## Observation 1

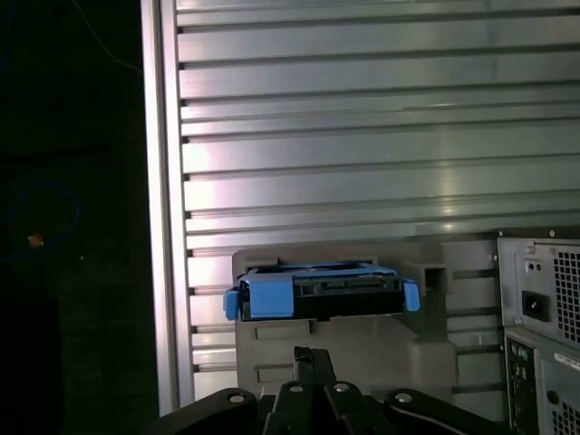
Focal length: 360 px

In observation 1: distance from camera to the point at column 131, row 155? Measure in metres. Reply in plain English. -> 1.169 meters, roughly.
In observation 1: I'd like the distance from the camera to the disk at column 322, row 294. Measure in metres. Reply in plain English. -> Maybe 0.219 meters.
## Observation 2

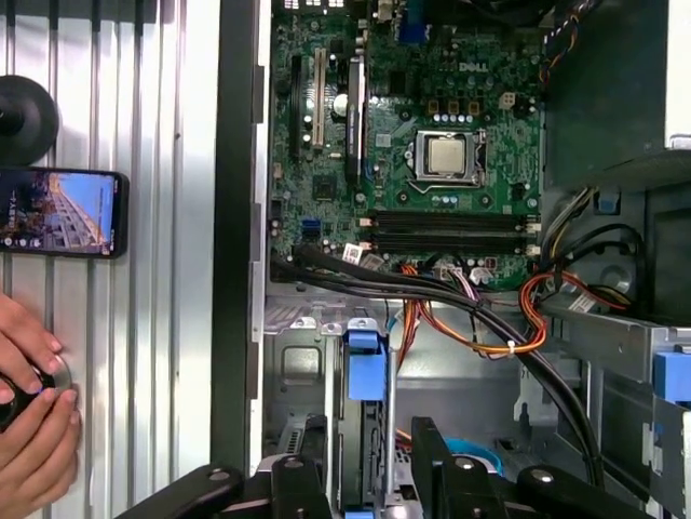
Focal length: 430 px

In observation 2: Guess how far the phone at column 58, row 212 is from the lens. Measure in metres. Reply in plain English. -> That's 0.388 meters.
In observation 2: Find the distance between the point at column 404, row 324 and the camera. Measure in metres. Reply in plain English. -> Close to 0.333 meters.
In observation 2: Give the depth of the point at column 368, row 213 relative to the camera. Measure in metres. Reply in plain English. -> It's 0.386 meters away.
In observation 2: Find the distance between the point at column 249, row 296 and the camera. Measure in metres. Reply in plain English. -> It's 0.233 meters away.
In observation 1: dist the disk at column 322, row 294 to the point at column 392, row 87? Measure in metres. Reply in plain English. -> Around 0.265 meters.
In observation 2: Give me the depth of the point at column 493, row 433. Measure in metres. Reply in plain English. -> I'd say 0.408 meters.
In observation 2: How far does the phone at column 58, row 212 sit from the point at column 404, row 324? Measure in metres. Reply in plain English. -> 0.328 meters or so.
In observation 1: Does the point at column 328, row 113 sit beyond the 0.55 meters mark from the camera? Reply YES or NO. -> NO.
